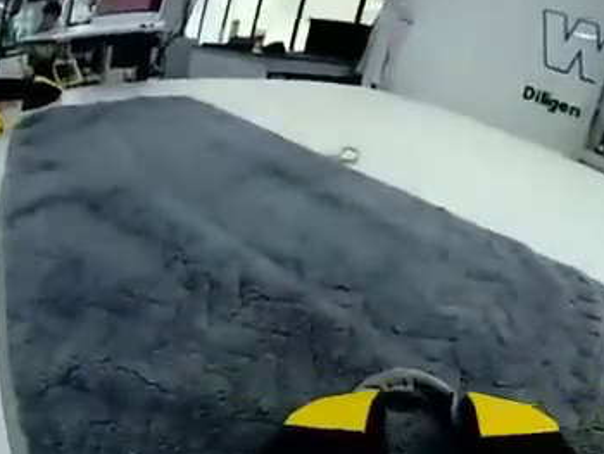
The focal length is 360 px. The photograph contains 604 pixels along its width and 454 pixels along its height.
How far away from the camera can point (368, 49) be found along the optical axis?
2.541 metres

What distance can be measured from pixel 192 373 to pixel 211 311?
3.6 centimetres

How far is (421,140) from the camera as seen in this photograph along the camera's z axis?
1.814ft

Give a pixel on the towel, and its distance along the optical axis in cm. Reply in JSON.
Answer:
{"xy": [273, 264], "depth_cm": 19.3}

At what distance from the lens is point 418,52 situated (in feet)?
8.463

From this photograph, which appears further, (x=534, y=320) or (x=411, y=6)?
(x=411, y=6)

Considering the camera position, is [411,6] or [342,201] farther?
[411,6]

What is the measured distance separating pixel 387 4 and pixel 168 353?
9.609ft

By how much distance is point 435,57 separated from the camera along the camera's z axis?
8.251 feet

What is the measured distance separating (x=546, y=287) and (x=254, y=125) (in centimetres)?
38.8

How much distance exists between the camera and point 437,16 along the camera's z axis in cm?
238.4

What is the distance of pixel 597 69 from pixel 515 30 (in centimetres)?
69.1

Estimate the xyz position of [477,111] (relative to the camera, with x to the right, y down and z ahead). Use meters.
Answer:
(1.299, -0.910, 2.466)

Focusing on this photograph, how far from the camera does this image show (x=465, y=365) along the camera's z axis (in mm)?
136

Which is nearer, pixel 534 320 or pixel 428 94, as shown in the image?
pixel 534 320

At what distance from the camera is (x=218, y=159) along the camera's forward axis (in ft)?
1.073

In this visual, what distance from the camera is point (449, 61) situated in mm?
2462

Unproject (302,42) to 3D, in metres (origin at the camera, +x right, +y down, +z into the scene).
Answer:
(-0.124, -2.352, 4.310)
